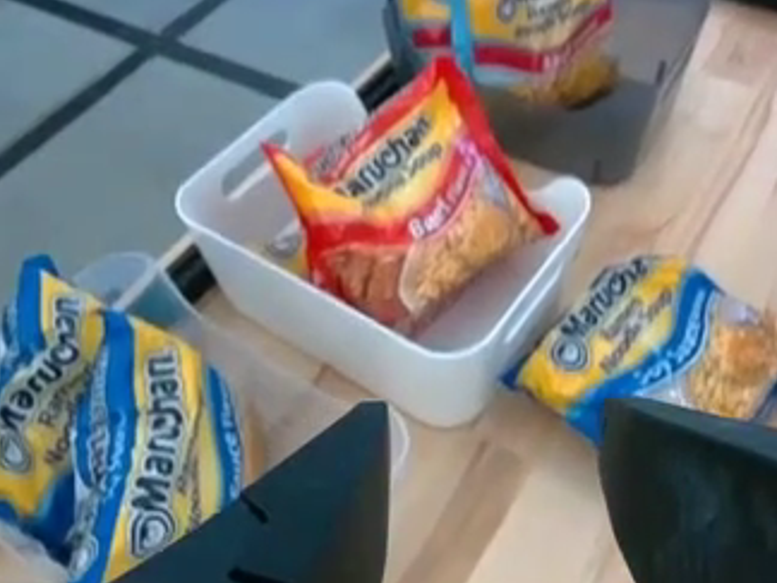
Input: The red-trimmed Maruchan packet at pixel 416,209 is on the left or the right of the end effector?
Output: Left
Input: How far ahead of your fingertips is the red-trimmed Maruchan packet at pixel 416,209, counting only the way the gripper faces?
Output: 30 centimeters
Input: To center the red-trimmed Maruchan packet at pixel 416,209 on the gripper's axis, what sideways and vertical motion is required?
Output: 1 centimeter left and 4 centimeters down
